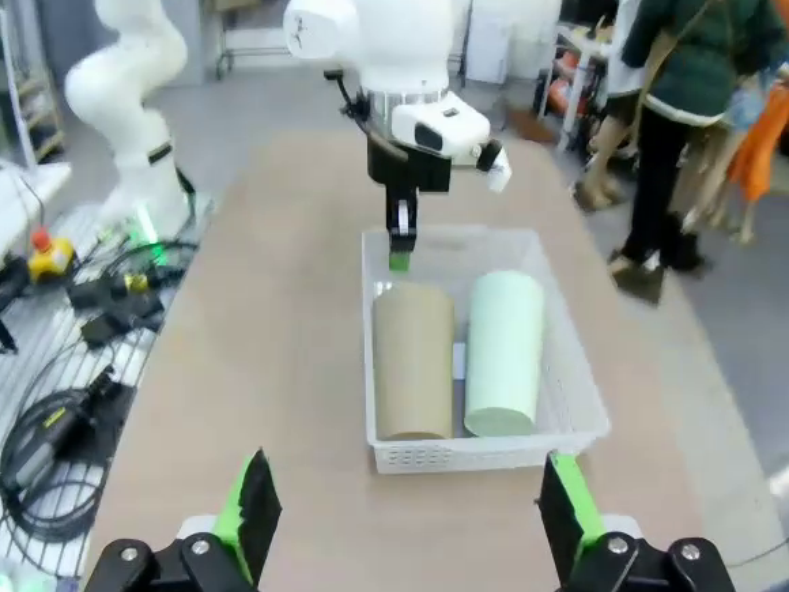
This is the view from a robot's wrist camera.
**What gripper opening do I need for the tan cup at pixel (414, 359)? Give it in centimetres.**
7.3 centimetres

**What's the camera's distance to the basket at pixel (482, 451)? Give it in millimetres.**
397 millimetres

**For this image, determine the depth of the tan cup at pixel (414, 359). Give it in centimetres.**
43.9 centimetres

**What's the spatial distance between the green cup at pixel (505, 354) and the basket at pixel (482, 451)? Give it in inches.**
3.8 inches

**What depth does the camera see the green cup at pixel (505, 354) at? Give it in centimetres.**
44.7 centimetres

